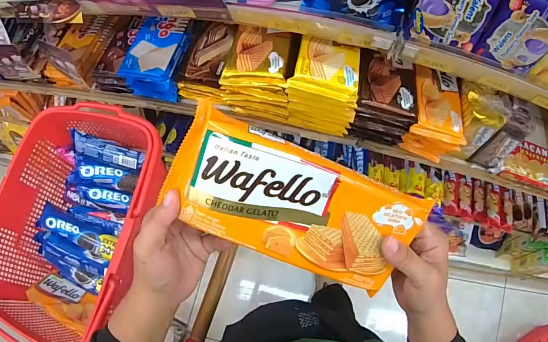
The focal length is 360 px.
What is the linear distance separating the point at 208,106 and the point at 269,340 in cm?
28.1

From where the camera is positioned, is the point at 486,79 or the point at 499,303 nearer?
the point at 486,79

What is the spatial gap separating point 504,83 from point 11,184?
0.775m

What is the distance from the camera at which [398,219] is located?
0.271 metres

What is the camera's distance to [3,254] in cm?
49.1

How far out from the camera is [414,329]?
303 millimetres

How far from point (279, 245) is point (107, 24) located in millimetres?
634

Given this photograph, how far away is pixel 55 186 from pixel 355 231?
584mm

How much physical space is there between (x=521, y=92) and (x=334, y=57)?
270 millimetres

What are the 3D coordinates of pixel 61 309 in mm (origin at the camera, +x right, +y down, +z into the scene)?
(-361, 242, 514)

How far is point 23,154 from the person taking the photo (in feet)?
1.706

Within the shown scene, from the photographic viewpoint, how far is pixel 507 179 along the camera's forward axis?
57.6cm

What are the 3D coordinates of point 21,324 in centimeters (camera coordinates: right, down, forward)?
(-38.4, 24.1, 42.3)

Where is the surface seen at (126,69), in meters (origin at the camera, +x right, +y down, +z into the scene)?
(-0.236, -0.169, 0.541)

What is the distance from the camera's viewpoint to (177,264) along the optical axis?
285 millimetres

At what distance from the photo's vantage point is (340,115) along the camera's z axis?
52.6cm

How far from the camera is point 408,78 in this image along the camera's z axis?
51.9 centimetres

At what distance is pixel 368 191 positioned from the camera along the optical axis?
0.264 meters

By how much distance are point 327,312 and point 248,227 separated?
0.800ft
